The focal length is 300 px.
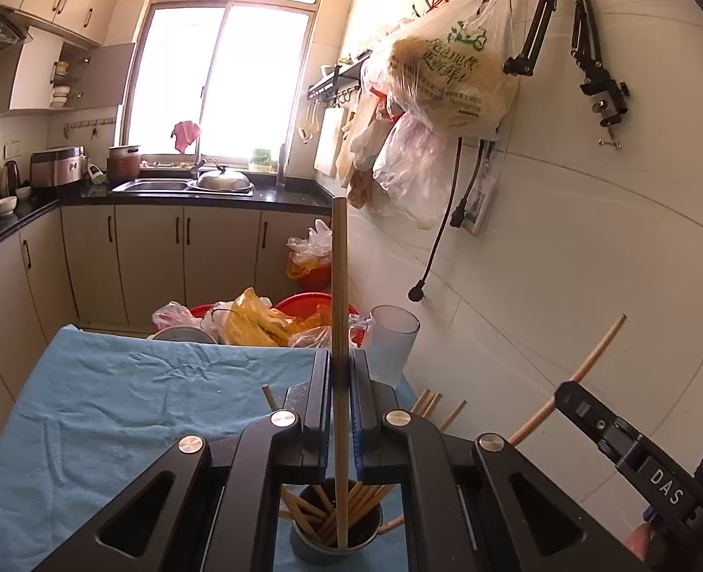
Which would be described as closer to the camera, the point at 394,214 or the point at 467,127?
the point at 467,127

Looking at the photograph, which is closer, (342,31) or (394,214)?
(394,214)

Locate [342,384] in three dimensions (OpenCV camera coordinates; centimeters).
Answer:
(-0.3, 3.9, 11.5)

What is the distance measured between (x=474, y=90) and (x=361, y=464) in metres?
0.513

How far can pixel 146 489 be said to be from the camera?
1.73 inches

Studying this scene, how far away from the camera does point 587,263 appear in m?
0.324

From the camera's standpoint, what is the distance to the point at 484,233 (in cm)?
52.5

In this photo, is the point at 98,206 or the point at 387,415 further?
the point at 98,206

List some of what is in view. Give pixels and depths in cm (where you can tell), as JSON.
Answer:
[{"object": "dark holder cup", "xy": [318, 547]}, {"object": "blue-clothed counter", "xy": [123, 396], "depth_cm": 34.0}]

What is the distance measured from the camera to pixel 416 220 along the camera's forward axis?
0.619 meters

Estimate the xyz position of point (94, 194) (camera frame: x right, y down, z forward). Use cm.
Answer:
(-126.1, -44.6, 102.2)

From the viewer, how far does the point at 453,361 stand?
591mm

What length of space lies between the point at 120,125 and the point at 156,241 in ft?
3.155

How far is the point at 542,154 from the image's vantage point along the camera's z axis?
38.3cm

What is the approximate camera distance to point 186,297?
1368mm

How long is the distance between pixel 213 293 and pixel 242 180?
588 millimetres

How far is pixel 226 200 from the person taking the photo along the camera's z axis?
123.3cm

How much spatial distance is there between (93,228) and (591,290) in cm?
175.8
